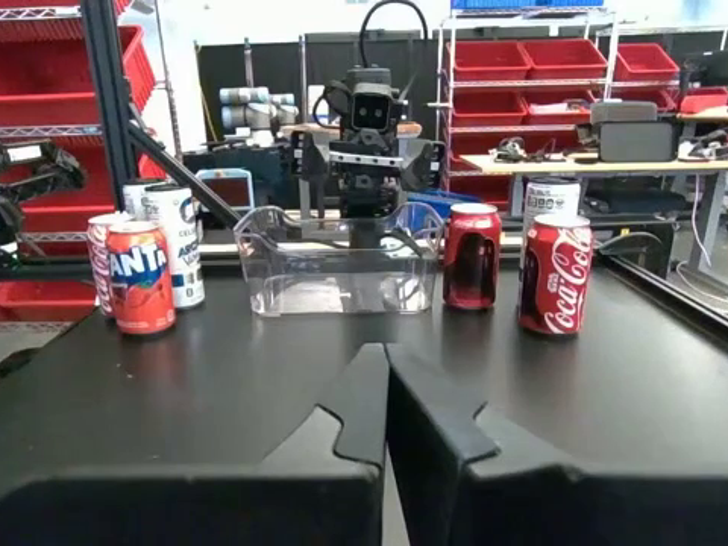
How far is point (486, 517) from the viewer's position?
52 millimetres

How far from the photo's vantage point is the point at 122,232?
0.520 meters

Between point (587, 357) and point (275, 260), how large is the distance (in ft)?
1.145

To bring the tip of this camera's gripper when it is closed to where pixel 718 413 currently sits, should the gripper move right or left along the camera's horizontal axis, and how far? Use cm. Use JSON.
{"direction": "right", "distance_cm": 28.3}

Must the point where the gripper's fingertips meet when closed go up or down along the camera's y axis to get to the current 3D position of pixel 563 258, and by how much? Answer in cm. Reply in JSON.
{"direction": "up", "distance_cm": 3.3}

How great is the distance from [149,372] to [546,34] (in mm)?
4011

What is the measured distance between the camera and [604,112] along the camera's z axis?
9.057 ft

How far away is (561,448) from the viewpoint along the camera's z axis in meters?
0.369

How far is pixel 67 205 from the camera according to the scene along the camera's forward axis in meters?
1.688

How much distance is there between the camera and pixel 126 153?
0.702 metres

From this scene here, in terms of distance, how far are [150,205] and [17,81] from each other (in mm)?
1484

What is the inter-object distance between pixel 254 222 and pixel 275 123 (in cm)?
250.2

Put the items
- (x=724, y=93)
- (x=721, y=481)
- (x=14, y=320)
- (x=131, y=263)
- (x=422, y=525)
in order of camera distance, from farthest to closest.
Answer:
(x=724, y=93), (x=14, y=320), (x=131, y=263), (x=422, y=525), (x=721, y=481)

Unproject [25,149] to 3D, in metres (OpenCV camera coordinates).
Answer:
(-0.601, -0.219, 0.831)

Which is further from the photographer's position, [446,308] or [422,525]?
[446,308]

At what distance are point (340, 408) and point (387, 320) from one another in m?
0.518

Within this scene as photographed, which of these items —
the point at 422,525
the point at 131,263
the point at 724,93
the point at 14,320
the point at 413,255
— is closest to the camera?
the point at 422,525

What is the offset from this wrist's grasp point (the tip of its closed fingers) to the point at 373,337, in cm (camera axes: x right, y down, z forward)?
(0.6, 5.3, 43.8)

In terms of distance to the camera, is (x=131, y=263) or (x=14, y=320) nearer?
(x=131, y=263)

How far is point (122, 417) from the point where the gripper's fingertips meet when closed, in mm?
371

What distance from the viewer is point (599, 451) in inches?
14.47

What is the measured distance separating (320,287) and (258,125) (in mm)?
2470

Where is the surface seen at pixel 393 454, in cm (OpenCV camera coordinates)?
(0.5, 3.4, 9.1)

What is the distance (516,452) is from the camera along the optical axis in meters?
0.061

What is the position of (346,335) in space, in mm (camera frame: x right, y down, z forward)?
(-20, 70, 547)

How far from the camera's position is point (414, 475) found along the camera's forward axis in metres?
0.079

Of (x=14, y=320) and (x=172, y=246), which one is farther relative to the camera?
(x=14, y=320)
